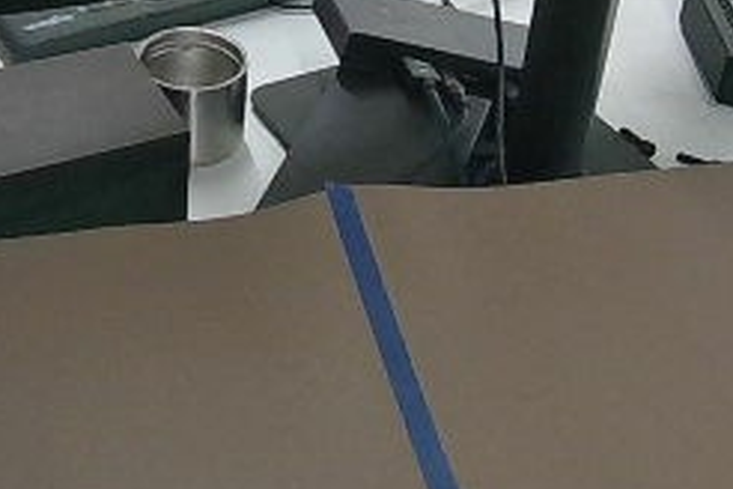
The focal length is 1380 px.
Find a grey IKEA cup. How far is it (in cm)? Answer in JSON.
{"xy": [189, 61], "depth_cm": 72.1}
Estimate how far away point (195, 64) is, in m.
0.72
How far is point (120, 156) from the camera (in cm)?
61.6
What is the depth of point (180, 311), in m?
0.48
